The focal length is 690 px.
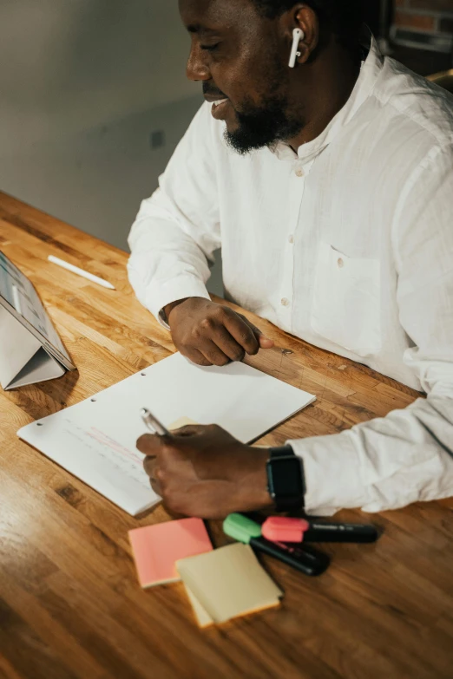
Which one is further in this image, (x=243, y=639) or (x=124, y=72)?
(x=124, y=72)

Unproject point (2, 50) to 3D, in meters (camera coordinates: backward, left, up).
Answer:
(-2.66, 0.86, 1.11)

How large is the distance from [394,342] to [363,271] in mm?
133

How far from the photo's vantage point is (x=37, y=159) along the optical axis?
2908 millimetres

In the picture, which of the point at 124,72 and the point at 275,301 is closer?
the point at 275,301

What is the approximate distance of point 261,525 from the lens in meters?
0.80

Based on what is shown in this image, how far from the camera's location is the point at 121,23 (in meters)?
2.93

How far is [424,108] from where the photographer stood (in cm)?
109

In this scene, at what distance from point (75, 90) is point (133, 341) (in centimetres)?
200

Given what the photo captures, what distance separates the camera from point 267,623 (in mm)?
705

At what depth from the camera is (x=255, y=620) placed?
0.71 meters

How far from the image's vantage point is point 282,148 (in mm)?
1271

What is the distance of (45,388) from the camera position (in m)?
1.13

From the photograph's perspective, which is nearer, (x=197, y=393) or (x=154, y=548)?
(x=154, y=548)

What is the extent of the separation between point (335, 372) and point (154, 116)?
2.36 m

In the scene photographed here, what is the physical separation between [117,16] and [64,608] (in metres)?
2.75

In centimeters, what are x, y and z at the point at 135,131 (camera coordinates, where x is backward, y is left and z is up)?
(-314, 41, 94)

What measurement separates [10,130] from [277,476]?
241 cm

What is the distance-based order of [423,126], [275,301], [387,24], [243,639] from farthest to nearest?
[387,24], [275,301], [423,126], [243,639]

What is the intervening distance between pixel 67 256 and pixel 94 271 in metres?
0.12

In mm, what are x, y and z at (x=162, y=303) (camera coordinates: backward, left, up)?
(-1297, 119, 68)

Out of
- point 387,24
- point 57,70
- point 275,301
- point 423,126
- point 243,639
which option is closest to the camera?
point 243,639

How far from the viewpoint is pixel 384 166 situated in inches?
43.5
